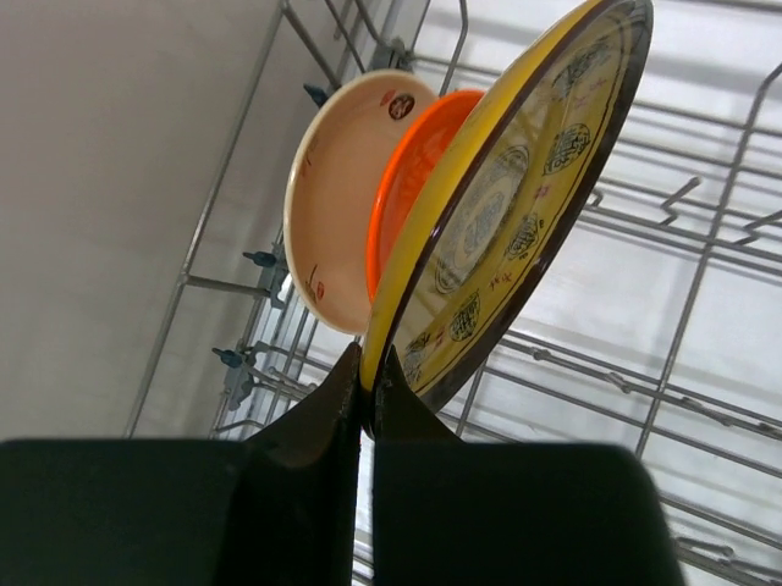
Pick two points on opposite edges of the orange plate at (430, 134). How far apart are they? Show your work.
Physical size ≈ 9.2 cm
Opposite edges: (365, 259), (454, 92)
Apparent size = √((454 − 365)² + (259 − 92)²) = 189 px
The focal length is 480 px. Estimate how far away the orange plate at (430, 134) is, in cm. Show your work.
Distance from the camera = focal length × physical size / apparent size = 480 × 9.2 / 189 = 23.4 cm
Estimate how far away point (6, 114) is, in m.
0.177
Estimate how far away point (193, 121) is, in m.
0.272
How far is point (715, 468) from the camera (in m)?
0.312
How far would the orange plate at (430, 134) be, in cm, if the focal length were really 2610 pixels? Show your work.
Distance from the camera = focal length × physical size / apparent size = 2610 × 9.2 / 189 = 127.0 cm
